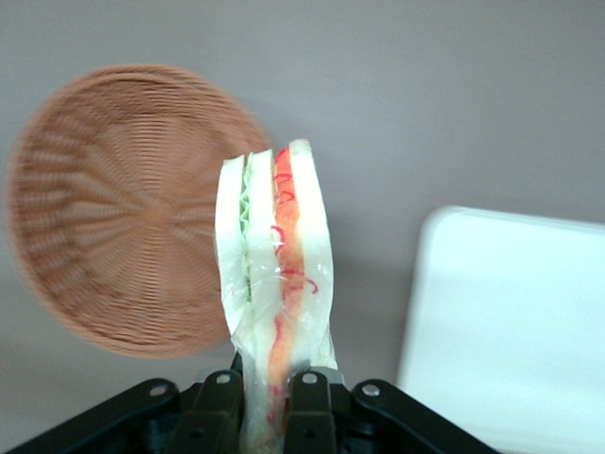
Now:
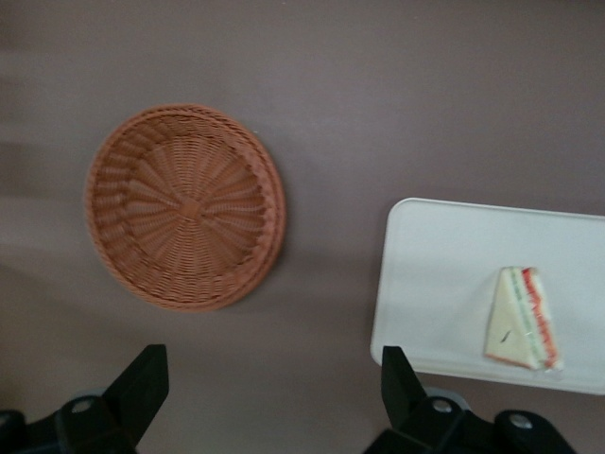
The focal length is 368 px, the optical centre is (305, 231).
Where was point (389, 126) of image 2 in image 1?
[432, 110]
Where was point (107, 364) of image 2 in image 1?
[36, 421]
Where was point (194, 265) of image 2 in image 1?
[159, 290]
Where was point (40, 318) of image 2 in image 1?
out of view
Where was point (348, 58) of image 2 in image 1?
[379, 16]
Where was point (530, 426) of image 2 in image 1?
on the gripper
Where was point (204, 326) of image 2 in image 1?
[171, 373]
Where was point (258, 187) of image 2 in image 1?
hidden
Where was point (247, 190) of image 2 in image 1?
hidden
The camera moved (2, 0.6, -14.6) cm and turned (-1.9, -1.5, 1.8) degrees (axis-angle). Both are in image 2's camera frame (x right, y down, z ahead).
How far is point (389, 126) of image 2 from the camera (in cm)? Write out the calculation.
Same point in image 1: (432, 110)
Lens distortion: small
Corrected for the turn = (432, 110) rotated by (1.9, 1.5, -1.8) degrees = (440, 91)
Disparity in x = 440 - 389 = 51 px
Pixels from centre = 440 - 305 = 135 px
Depth = (focal length * move right - pixels from centre * move ahead) / disparity = (368 * 2 - 135 * (-14.6)) / 51 = (736 - (-1971)) / 51 = 2707 / 51 = 53.1 cm
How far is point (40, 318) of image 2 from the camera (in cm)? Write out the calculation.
Same point in image 1: out of view, so can't triangulate
Depth ≈ 61.9 cm
